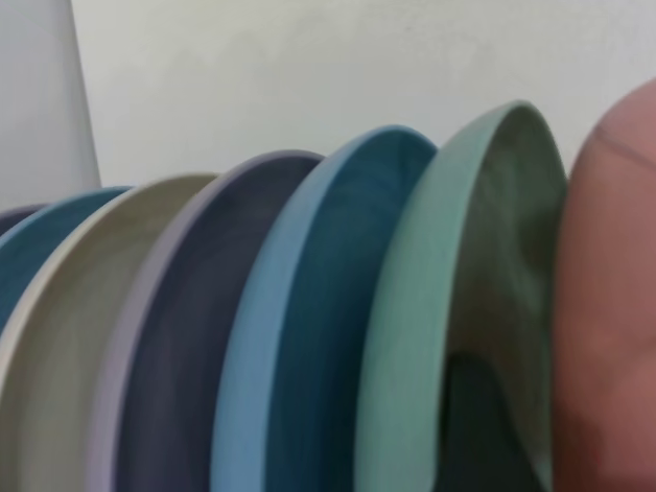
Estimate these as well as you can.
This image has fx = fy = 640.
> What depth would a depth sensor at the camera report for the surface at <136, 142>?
38.9 centimeters
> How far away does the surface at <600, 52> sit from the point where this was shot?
28.1 centimeters
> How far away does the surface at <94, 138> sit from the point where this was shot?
40.0 centimeters
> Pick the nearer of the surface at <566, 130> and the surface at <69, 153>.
The surface at <566, 130>
